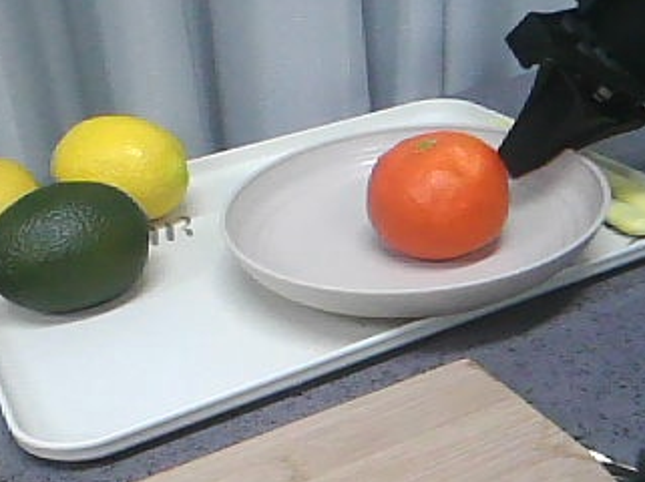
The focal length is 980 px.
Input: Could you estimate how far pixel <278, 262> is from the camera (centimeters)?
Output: Around 53.8 cm
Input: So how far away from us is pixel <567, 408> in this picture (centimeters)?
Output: Around 40.6 cm
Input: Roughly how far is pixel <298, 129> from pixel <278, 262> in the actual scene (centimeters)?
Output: Around 22.1 cm
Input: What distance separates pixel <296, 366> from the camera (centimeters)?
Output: Around 42.5 cm
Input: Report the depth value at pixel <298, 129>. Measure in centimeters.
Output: Around 73.8 cm
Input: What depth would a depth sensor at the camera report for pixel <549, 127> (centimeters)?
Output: Around 53.1 cm
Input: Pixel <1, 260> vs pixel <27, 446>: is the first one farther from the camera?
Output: Yes
